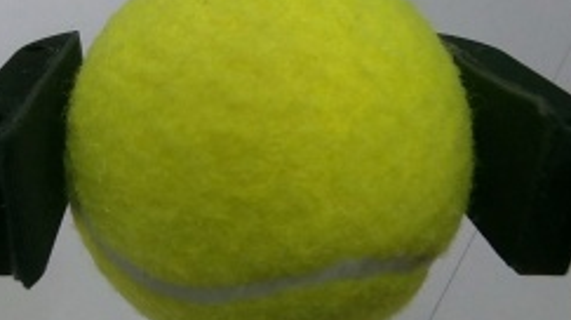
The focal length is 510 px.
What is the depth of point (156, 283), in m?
0.080
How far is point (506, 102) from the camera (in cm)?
8.7
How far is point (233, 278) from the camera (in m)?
0.074
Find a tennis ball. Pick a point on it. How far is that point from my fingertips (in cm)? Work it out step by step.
Where the fingertips would meet: at (243, 90), depth: about 10.8 cm
Tennis ball: at (266, 154), depth: about 7.0 cm
Forward = object depth - fingertip depth = 7.0 - 10.8 = -3.8 cm
Right of the fingertips: about 0.2 cm
Down from the fingertips: about 1.0 cm
Distance = sqrt(forward^2 + right^2 + down^2) = sqrt((-3.8)^2 + 0.2^2 + 1.0^2) = 3.9 cm
